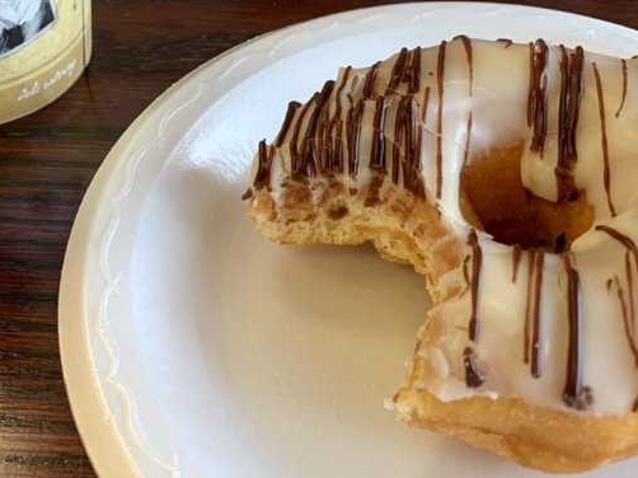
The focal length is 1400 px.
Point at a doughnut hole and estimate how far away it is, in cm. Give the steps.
Pixel: (519, 205)
Endpoints: (463, 176), (578, 237)
Span in the image = √((578 - 463)² + (237 - 176)²) = 130 px
True span ≈ 2.5 cm
Distance from the camera = focal length × true span / span in the image = 1400 × 2.5 / 130 = 26.9 cm
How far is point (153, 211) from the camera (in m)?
0.269
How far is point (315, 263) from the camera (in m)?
0.268
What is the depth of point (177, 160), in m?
0.279
